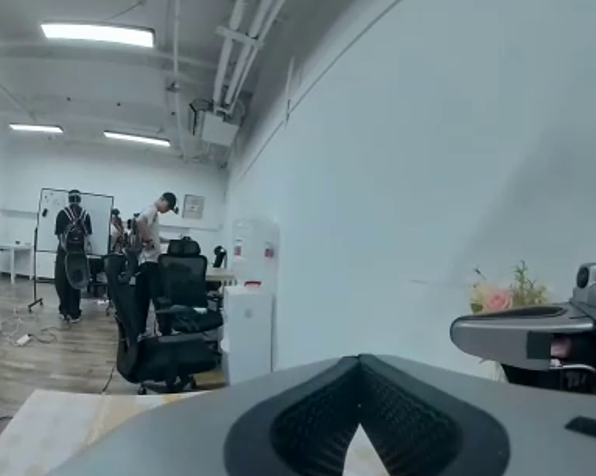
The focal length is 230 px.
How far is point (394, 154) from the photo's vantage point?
2.067ft

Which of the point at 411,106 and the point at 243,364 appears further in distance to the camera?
the point at 243,364

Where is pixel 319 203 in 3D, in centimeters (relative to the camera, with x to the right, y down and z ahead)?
(9.4, -15.6, 103.5)

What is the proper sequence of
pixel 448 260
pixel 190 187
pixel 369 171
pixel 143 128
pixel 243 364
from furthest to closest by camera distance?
pixel 190 187, pixel 143 128, pixel 243 364, pixel 369 171, pixel 448 260

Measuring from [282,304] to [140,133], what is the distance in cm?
368.2

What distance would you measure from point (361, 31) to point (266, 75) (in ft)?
5.955

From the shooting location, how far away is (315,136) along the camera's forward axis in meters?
1.147

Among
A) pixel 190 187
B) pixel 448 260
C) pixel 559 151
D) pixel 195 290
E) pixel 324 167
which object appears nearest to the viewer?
pixel 559 151

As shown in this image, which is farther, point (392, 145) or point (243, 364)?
point (243, 364)

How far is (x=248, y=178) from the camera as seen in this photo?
2.479m

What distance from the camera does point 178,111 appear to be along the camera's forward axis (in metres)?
2.791

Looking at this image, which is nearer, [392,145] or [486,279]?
[486,279]

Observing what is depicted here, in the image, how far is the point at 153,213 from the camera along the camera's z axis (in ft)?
7.636

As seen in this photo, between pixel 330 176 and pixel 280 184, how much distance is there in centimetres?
63.9

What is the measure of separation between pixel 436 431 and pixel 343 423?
0.149 ft

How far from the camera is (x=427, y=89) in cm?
52.1

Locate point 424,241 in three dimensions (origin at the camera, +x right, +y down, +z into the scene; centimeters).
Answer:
(30.2, 0.9, 51.3)

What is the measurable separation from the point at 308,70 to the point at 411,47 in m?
0.916

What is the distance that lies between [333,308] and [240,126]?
304.7 centimetres

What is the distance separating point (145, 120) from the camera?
3165mm

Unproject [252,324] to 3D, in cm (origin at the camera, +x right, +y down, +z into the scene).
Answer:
(-28.7, 52.5, 141.6)

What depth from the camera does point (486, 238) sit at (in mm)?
366

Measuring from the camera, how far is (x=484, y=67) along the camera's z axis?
0.360m
